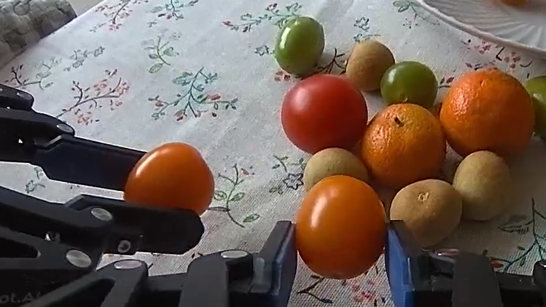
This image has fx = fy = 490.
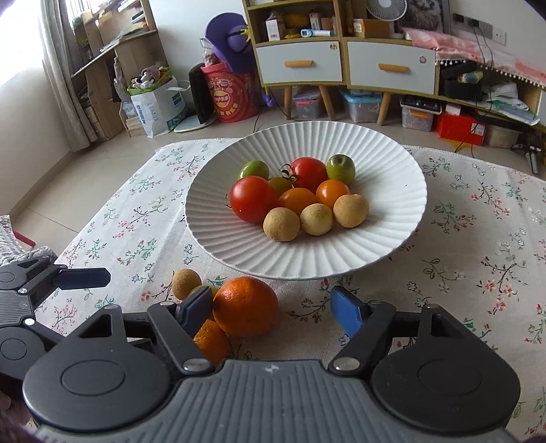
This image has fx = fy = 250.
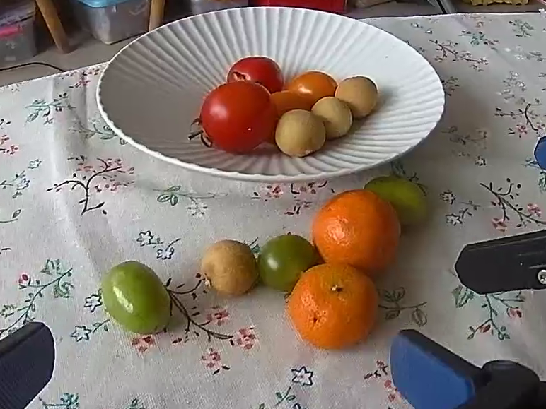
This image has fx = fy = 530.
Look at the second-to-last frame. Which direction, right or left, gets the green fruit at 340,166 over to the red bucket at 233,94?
left
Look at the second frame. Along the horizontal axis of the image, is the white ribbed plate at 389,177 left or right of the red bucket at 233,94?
right
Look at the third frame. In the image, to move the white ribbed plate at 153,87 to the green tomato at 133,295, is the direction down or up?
down
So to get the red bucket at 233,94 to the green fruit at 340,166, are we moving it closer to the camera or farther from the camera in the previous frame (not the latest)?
closer
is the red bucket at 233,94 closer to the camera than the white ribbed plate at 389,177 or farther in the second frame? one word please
farther
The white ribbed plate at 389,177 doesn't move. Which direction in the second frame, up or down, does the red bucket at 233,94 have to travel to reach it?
down
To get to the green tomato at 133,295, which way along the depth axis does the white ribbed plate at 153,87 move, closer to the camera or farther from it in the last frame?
closer
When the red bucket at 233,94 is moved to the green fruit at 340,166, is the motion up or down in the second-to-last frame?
down
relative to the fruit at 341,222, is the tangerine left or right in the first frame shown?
right
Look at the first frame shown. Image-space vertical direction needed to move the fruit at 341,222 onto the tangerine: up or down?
up
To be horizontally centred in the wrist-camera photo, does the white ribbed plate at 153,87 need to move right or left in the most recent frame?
right
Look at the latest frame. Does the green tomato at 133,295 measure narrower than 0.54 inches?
nope
